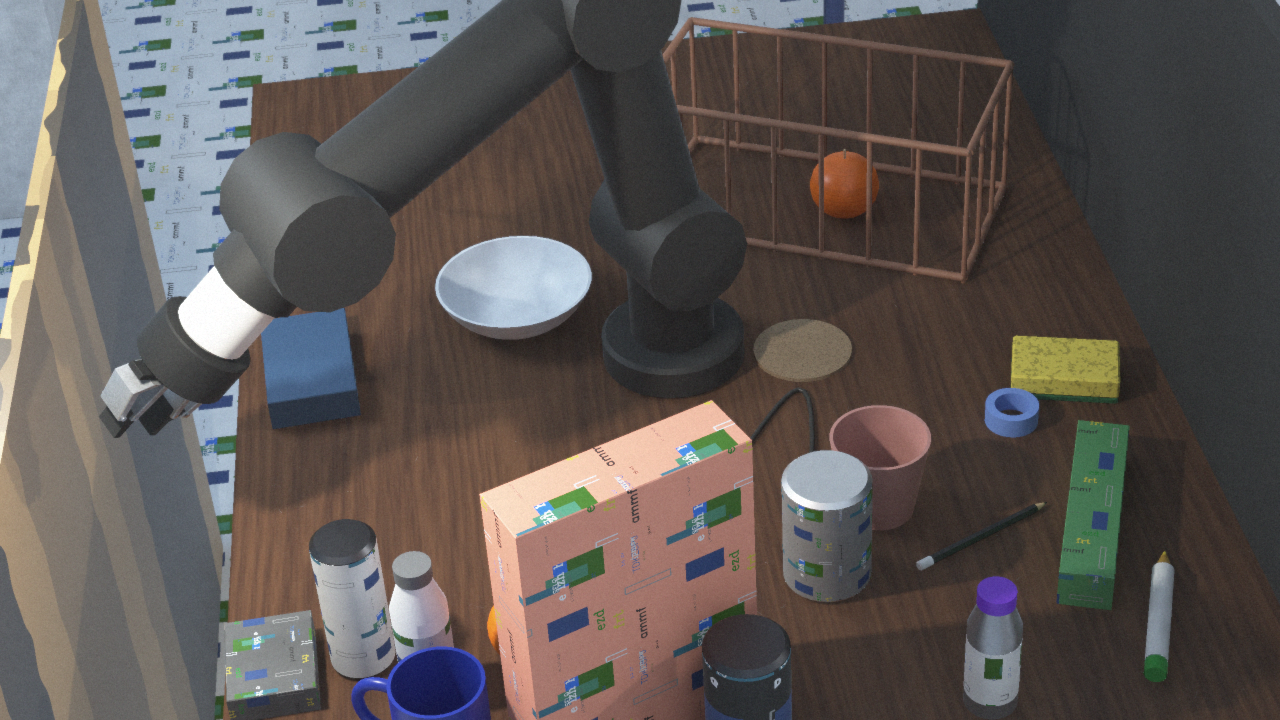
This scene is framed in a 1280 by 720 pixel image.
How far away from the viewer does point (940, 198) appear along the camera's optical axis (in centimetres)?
229.3

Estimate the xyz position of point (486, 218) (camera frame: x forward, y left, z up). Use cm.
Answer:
(230.8, 16.2, 14.9)

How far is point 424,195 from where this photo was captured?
2350 mm

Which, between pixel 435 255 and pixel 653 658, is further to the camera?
pixel 435 255

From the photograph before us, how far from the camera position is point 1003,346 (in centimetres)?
208.7

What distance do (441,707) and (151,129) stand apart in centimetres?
237.2

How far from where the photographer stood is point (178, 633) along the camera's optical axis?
2.542 meters

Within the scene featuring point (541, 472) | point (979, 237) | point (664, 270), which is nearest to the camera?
point (541, 472)

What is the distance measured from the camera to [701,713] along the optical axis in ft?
5.642

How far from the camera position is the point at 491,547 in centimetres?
157.3

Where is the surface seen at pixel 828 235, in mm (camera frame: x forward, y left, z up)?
(2250, -194, 128)

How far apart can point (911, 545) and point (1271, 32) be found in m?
0.521

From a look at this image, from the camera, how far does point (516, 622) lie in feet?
5.193

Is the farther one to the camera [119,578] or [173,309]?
[119,578]

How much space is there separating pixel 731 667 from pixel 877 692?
18.9 centimetres

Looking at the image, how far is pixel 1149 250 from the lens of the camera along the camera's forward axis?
204.2cm

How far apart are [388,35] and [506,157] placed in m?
1.779
